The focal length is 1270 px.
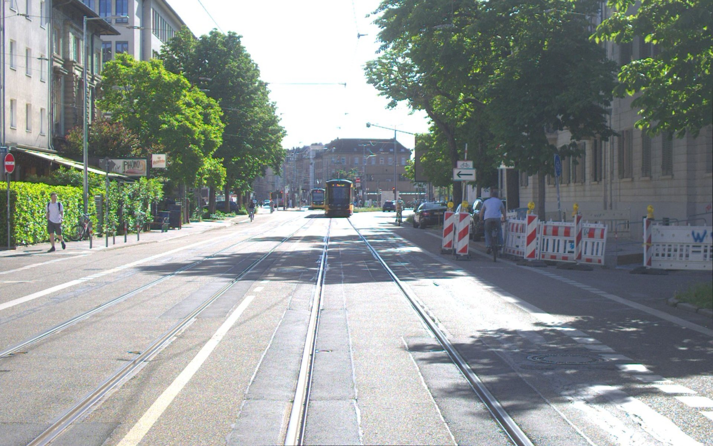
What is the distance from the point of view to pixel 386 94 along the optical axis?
2426 inches

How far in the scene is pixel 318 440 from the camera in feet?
27.1

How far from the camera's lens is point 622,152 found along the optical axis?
149ft

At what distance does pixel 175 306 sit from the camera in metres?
18.1

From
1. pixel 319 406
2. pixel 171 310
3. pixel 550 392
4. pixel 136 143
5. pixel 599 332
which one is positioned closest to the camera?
pixel 319 406

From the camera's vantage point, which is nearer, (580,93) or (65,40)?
(580,93)

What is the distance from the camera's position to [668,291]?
22.1 meters

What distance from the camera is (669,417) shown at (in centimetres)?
901

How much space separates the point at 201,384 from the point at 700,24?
10.5 meters

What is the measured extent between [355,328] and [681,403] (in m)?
6.15

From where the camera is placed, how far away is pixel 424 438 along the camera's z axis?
822 cm

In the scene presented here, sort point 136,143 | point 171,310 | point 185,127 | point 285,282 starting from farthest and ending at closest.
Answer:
1. point 185,127
2. point 136,143
3. point 285,282
4. point 171,310

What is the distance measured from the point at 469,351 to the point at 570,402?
11.2 ft

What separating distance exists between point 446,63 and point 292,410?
3252 cm

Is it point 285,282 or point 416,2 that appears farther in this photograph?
point 416,2

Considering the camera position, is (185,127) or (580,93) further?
(185,127)

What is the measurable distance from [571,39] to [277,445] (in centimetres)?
2888

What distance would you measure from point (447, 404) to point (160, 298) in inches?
418

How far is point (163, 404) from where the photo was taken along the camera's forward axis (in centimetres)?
952

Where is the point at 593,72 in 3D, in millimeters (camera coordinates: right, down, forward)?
(6638, -4015, 35237)

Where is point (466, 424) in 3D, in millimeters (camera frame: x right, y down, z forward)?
(783, 1427, 8880)

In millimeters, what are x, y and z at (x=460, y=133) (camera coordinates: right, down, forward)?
(5052, -3991, 60645)

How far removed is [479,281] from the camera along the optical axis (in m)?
23.5
